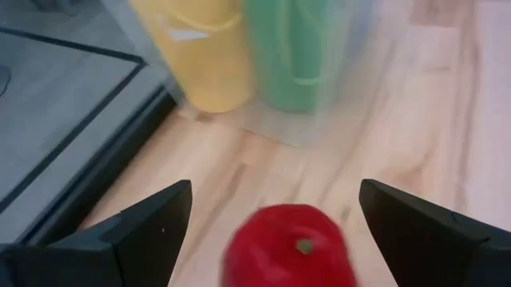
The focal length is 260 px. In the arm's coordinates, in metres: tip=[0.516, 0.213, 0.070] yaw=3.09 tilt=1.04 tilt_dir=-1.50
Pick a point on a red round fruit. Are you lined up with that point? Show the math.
Red round fruit: pixel (291, 249)
Spot straight below the gripper: (286, 210)
Offset right in the picture: about 0.001 m
Offset up in the picture: about -0.019 m
Picture right, in the arm's axes = (cos(yaw), sin(yaw)) = (cos(3.09), sin(3.09)) = (-0.999, 0.052)
Picture up, in the arm's axes = (-sin(yaw), cos(yaw)) = (-0.052, -0.999)
Move = offset right * picture right + offset up * picture up = 0.001 * (-0.999, 0.052) + (-0.019) * (-0.052, -0.999) = (0.000, 0.019) m
New position = tip + move = (0.516, 0.213) + (0.000, 0.019) = (0.516, 0.232) m
Length of the move = sqrt(0.000^2 + 0.019^2) = 0.019 m
Lined up (within 0.02 m)? 0.019 < 0.02, so yes
